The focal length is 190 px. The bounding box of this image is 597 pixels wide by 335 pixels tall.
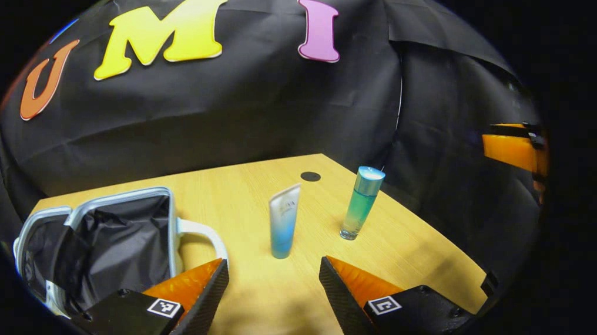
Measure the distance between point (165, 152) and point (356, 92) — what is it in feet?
2.051

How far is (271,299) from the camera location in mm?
179

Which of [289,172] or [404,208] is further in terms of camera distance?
[289,172]

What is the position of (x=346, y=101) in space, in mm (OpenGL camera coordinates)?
(166, 253, -584)

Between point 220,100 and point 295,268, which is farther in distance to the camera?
point 220,100

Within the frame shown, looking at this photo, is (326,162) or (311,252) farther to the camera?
(326,162)

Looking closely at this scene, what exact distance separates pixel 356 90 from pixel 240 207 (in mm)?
555

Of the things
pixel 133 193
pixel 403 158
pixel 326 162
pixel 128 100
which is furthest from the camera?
pixel 403 158

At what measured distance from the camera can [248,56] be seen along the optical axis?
1.274 feet

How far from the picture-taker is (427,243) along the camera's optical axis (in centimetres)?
28.7

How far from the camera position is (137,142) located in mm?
335

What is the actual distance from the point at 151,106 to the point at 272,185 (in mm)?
378

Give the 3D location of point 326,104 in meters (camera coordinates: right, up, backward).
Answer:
(0.092, 0.229, -0.560)

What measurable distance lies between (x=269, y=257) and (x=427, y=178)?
2.511ft

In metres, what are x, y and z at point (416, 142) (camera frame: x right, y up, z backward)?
(0.476, 0.122, -0.637)

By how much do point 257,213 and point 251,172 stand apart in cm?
17.5

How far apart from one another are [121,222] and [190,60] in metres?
0.434

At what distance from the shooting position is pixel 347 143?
0.682m

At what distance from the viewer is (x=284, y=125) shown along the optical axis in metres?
0.538

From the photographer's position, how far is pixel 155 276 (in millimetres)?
148

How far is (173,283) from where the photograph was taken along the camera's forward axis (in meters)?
0.074

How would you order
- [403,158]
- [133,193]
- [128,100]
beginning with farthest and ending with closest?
[403,158]
[128,100]
[133,193]

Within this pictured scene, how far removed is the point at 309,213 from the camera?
0.353 metres
